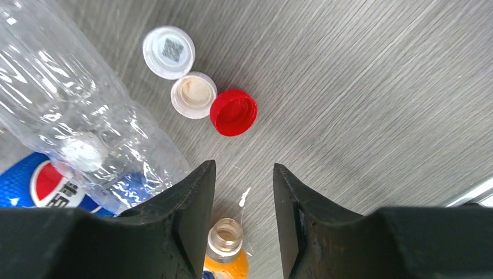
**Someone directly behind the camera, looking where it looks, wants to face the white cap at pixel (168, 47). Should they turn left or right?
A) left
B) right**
A

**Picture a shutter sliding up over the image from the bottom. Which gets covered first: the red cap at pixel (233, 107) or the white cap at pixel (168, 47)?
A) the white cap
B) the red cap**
B

